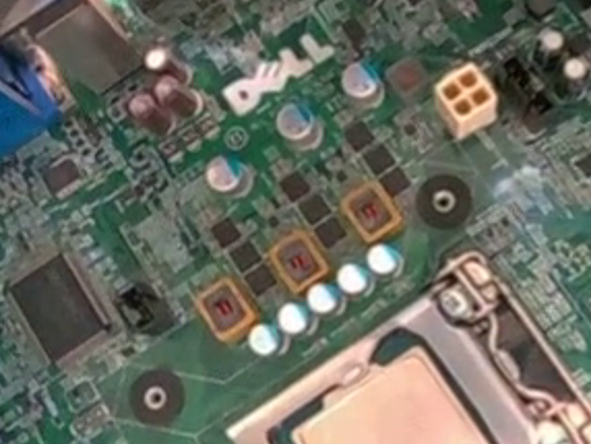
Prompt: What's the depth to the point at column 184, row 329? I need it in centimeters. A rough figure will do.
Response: 18 centimetres

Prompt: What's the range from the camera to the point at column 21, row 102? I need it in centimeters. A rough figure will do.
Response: 19 centimetres

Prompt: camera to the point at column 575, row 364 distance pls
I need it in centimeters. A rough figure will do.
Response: 17 centimetres

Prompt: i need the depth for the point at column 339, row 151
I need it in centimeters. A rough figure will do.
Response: 19 centimetres

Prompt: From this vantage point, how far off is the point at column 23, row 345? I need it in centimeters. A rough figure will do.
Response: 19 centimetres

